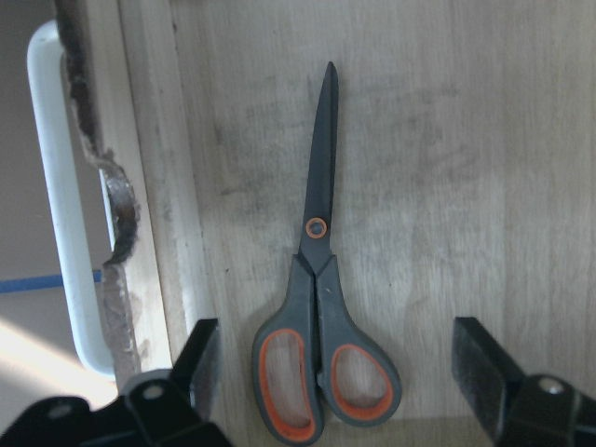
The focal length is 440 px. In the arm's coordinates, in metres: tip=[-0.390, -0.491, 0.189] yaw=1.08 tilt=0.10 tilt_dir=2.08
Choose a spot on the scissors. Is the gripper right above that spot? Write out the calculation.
Scissors: pixel (318, 307)
Going straight down, the gripper lands at: (324, 284)
Error right in the image ≈ -0.004 m
Error up in the image ≈ -0.012 m
Image right, in the arm's axes = (cos(yaw), sin(yaw)) = (cos(1.08), sin(1.08)) = (0.471, 0.882)
Image up, in the arm's axes = (-sin(yaw), cos(yaw)) = (-0.882, 0.471)
Move = error right · image right + error up · image up = -0.004 · (0.471, 0.882) + (-0.012) · (-0.882, 0.471) = (0.009, -0.009) m
Target = tip + move = (-0.390, -0.491) + (0.009, -0.009) = (-0.381, -0.500) m
Length of the move = √(0.009² + (-0.009)²) = 0.013 m
Lined up (within 0.02 m)? 0.013 < 0.02, so yes
